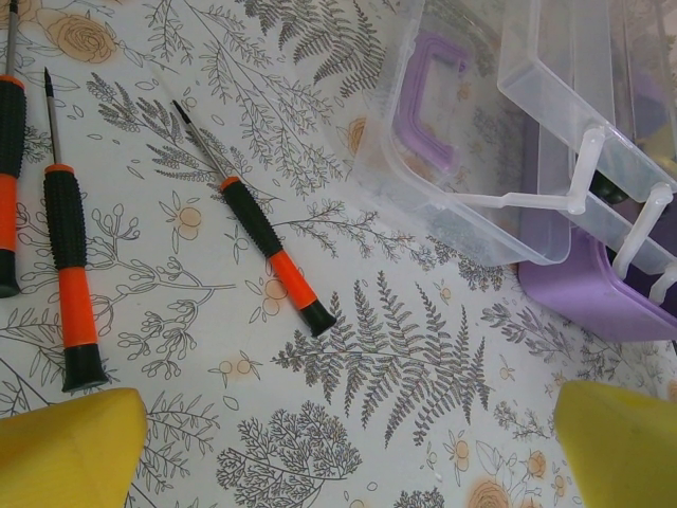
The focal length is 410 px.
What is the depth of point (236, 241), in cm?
21.8
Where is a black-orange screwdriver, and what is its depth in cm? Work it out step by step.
Pixel: (236, 195)
Edge pixels: (180, 106), (326, 330)
Span in the image = √((326 - 180)² + (330 - 106)²) = 267 px
Actual span ≈ 14.4 cm
Distance = focal length · actual span / span in the image = 410 · 14.4 / 267 = 22.1 cm
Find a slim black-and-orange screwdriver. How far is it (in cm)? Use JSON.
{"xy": [7, 168], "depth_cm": 16.6}
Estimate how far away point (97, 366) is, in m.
0.163
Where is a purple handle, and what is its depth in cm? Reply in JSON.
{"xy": [431, 47], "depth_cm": 35.0}
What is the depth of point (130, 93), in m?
0.210
